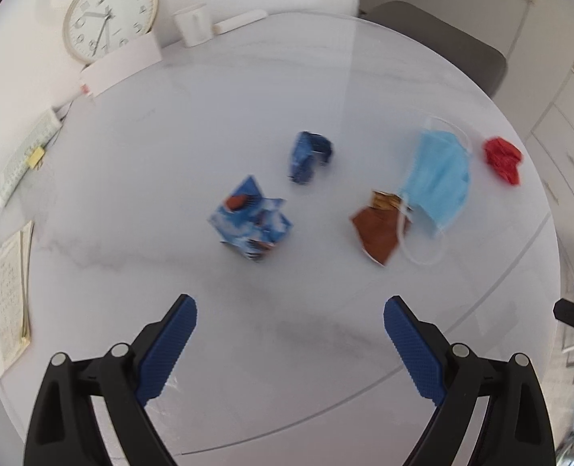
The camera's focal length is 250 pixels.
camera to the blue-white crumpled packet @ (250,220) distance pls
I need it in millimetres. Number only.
202

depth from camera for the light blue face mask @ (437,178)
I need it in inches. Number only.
8.1

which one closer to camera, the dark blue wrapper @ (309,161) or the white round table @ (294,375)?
white round table

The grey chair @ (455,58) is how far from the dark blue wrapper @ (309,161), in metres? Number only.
0.548

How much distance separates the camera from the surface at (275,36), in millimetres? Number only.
419

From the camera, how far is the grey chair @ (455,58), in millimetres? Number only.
382

